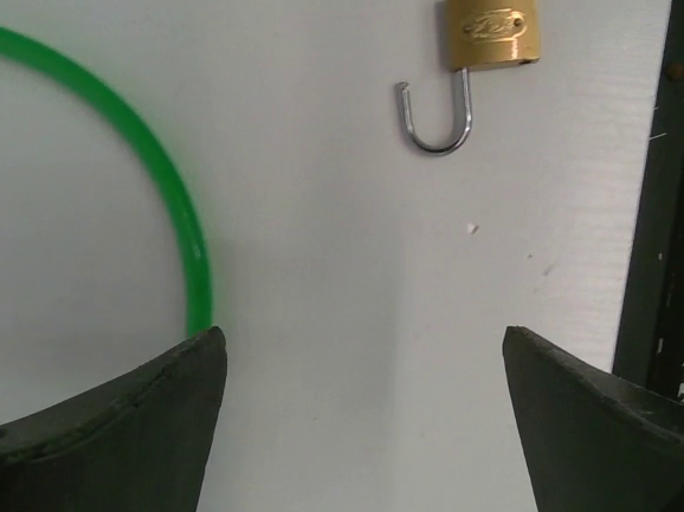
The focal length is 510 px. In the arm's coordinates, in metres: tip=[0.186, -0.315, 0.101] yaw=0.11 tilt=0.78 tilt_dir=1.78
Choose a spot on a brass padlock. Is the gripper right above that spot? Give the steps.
Brass padlock: pixel (491, 18)
Spot straight below the gripper: (387, 295)
Error right in the picture: about 0.044 m
Error up in the picture: about 0.115 m
Picture right, in the arm's axes = (cos(yaw), sin(yaw)) = (cos(0.11), sin(0.11)) = (0.994, 0.110)
Picture up, in the arm's axes = (-sin(yaw), cos(yaw)) = (-0.110, 0.994)
Move = error right * picture right + error up * picture up = 0.044 * (0.994, 0.110) + 0.115 * (-0.110, 0.994) = (0.031, 0.119) m
Target = tip + move = (0.186, -0.315) + (0.031, 0.119) = (0.217, -0.196) m
Length of the move = sqrt(0.031^2 + 0.119^2) = 0.123 m
Lined up (within 0.02 m)? 0.123 >= 0.02, so no
